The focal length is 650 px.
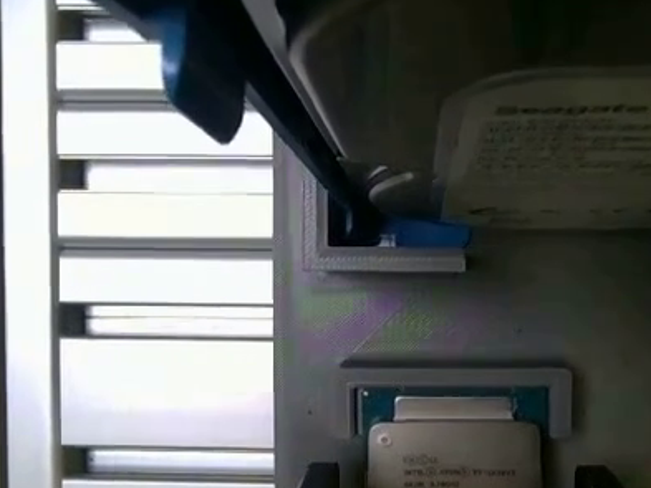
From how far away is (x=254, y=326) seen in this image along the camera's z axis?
178 mm

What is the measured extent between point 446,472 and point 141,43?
0.451ft

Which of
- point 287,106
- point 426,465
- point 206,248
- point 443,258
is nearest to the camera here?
point 287,106

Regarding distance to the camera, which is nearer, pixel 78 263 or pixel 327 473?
pixel 327 473

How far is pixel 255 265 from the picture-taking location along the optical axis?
178 millimetres

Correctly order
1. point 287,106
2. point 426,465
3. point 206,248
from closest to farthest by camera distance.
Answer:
point 287,106 < point 426,465 < point 206,248

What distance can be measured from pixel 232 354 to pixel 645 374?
0.355 feet

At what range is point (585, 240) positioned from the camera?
159mm

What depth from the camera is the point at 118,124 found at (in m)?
0.186

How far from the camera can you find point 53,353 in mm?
185

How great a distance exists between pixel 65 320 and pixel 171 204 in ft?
0.144

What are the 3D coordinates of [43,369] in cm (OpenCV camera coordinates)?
(-7.6, 3.5, 18.5)

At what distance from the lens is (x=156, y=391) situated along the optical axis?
0.594 feet

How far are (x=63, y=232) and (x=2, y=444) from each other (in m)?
0.061

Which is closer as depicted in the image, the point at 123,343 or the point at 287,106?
the point at 287,106

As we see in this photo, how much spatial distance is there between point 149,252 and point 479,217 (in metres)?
0.094

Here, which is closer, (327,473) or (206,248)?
(327,473)

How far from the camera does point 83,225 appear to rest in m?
0.186

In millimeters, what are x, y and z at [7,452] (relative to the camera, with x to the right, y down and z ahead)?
(-88, 58, 187)

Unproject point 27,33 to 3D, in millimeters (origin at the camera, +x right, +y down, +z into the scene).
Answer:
(-79, -56, 190)

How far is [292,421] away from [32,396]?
0.074 m

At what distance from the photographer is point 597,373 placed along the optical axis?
157mm

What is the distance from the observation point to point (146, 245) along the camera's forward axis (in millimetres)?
183
